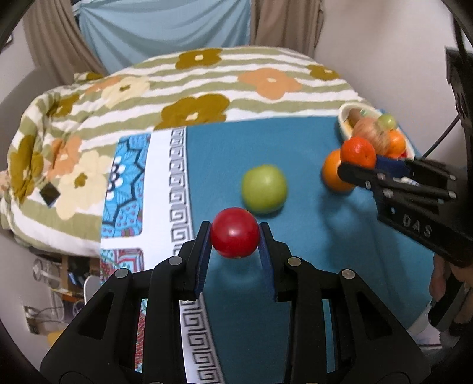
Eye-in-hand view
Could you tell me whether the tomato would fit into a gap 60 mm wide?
Yes

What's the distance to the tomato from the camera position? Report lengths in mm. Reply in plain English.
Roughly 100 mm from the viewpoint.

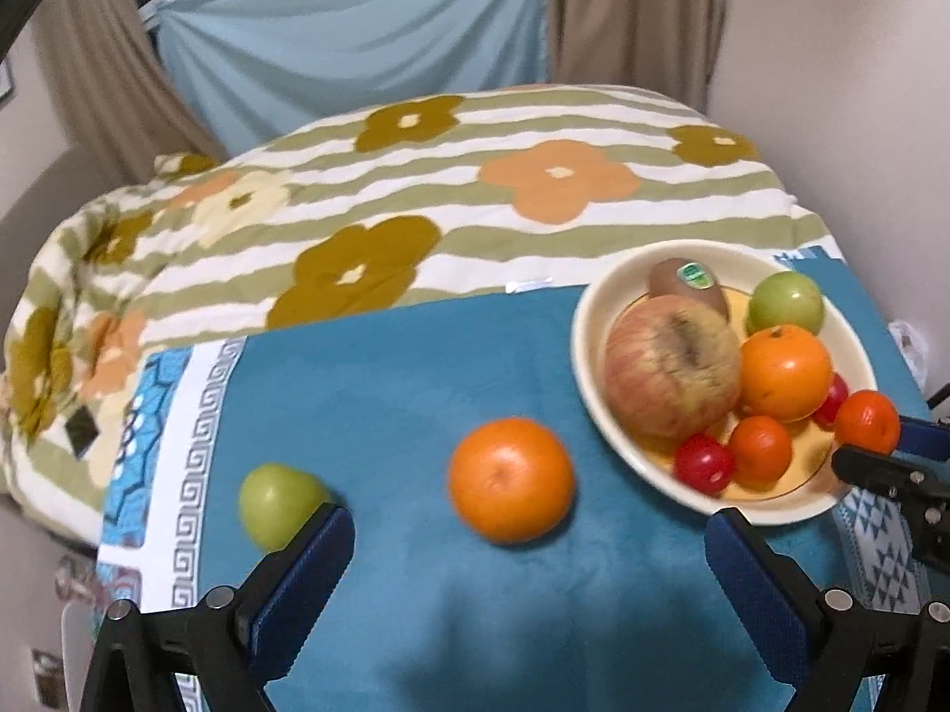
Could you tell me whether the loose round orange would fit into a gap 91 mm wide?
Yes

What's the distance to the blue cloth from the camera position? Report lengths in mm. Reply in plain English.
Roughly 253 mm from the viewpoint.

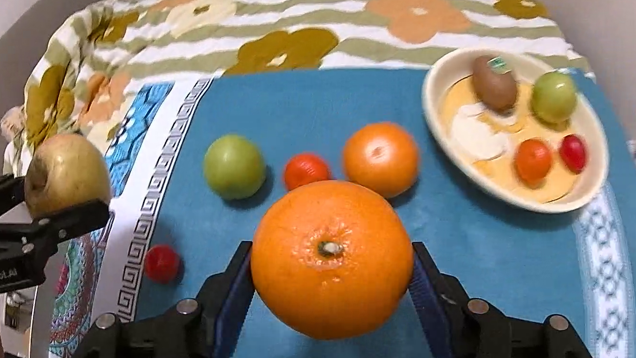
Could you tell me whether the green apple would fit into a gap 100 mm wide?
Yes

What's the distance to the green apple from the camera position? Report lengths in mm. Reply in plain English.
Roughly 212 mm from the viewpoint.

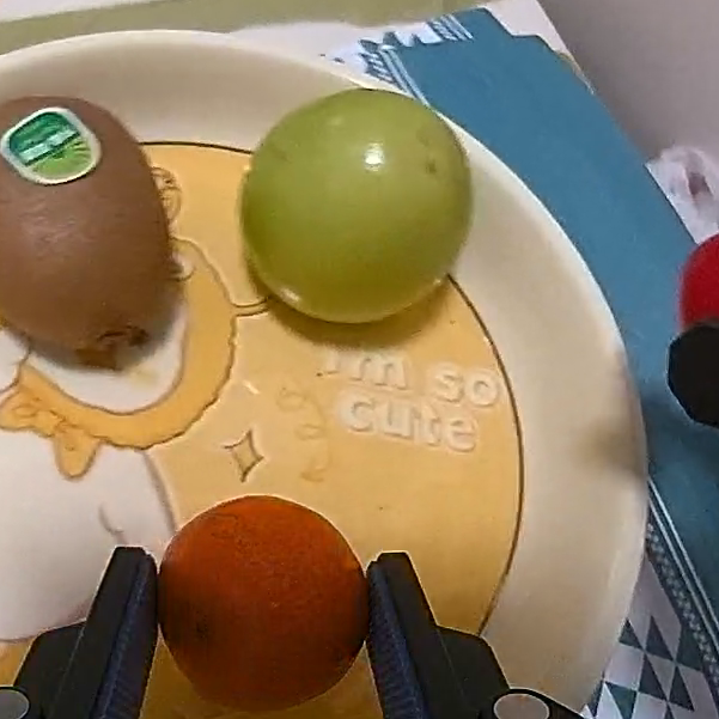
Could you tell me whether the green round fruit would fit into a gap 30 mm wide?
No

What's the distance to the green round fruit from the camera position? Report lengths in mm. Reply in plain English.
Roughly 146 mm from the viewpoint.

